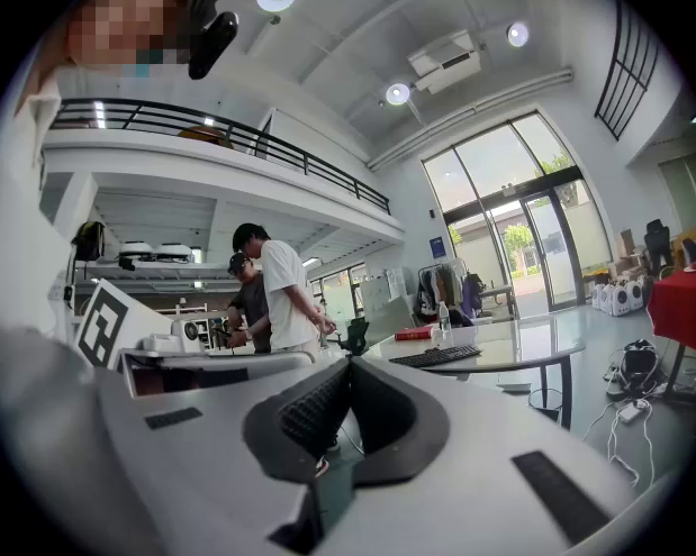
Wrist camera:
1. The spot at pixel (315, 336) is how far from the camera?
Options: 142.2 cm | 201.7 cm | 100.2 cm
100.2 cm
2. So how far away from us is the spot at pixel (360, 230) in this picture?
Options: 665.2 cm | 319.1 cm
319.1 cm
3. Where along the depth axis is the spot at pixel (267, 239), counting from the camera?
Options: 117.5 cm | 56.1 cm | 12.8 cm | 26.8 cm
117.5 cm
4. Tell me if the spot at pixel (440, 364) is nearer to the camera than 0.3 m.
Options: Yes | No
No
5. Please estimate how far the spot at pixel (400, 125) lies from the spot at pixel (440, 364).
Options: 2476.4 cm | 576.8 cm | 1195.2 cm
576.8 cm
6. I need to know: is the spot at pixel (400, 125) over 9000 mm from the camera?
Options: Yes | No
No
